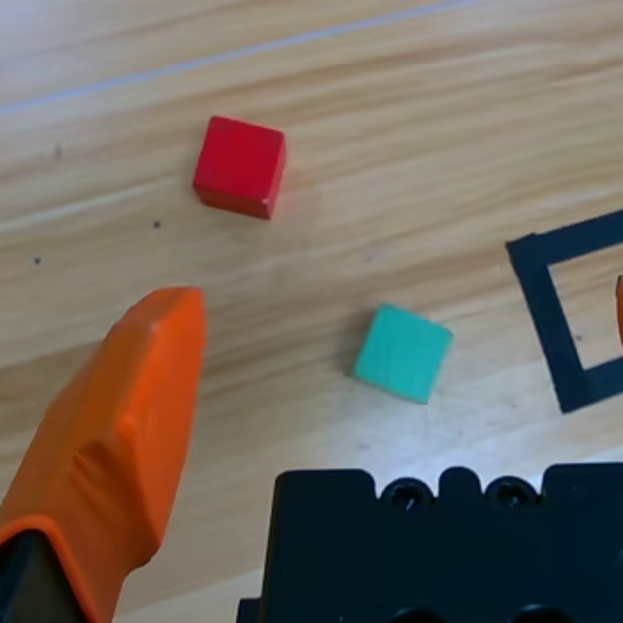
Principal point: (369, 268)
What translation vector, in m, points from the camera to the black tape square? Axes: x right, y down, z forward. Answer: [0.121, 0.069, 0.399]
